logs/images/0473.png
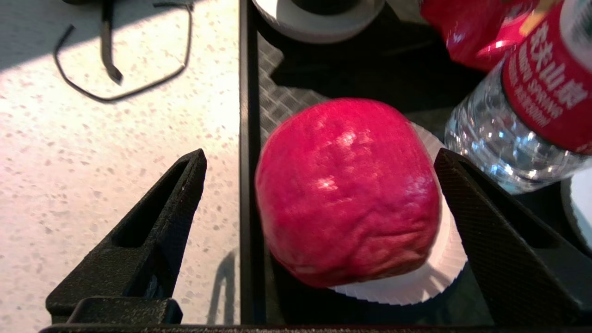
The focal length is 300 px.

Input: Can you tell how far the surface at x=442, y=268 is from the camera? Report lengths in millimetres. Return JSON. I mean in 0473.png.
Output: {"estimate_mm": 191}
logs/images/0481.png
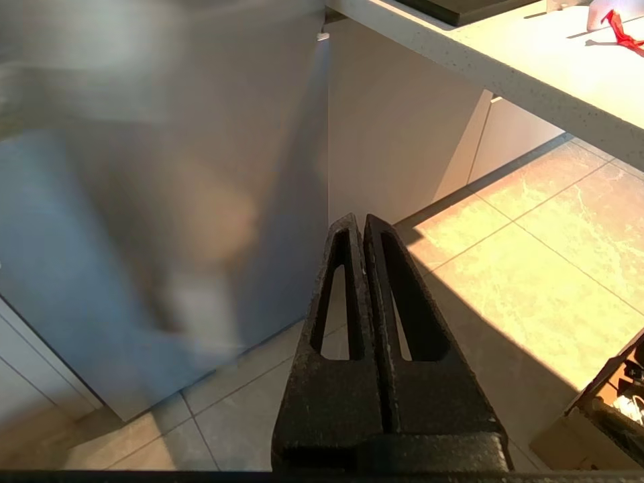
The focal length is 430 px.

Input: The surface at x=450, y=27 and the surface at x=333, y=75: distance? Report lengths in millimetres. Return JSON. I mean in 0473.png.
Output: {"estimate_mm": 92}
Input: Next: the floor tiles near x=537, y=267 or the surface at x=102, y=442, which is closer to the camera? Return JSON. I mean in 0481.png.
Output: {"estimate": "surface at x=102, y=442"}
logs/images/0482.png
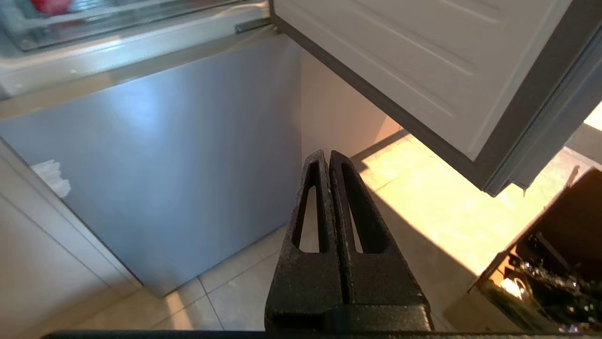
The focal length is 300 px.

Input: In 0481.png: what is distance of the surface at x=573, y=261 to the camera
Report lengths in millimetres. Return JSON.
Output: {"estimate_mm": 1367}
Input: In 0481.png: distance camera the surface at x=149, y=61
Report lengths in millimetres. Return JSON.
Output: {"estimate_mm": 578}
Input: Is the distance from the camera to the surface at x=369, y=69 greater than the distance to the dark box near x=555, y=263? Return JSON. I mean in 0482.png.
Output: {"estimate": false}
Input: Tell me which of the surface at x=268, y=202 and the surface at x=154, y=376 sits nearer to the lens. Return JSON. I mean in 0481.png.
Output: {"estimate": "surface at x=268, y=202"}
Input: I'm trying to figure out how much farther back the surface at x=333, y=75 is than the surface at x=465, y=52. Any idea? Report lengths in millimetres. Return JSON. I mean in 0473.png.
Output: {"estimate_mm": 36}
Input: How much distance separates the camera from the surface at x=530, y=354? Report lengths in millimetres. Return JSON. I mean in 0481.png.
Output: {"estimate_mm": 1169}
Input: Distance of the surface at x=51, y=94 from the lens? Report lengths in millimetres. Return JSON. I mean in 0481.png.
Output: {"estimate_mm": 538}
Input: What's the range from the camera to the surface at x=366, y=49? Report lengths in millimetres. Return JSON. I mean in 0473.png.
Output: {"estimate_mm": 264}
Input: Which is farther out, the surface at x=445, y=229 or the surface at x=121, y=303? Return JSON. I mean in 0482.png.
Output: {"estimate": "surface at x=445, y=229"}
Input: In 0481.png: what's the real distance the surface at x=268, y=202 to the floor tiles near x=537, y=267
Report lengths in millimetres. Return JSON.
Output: {"estimate_mm": 937}
